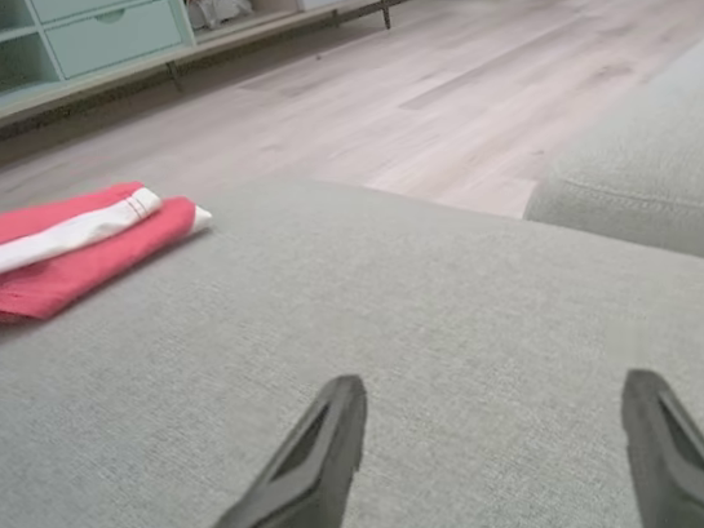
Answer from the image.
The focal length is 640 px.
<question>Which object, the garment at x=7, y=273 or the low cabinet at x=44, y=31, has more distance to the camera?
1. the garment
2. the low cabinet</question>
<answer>2</answer>
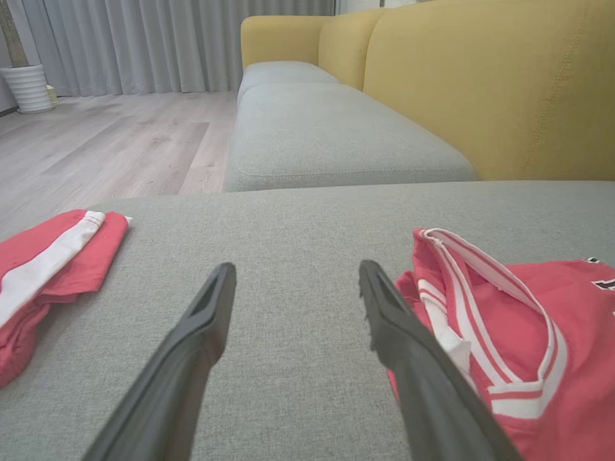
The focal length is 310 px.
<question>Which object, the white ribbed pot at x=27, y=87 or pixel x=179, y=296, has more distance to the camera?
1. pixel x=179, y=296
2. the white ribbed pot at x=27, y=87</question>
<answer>2</answer>
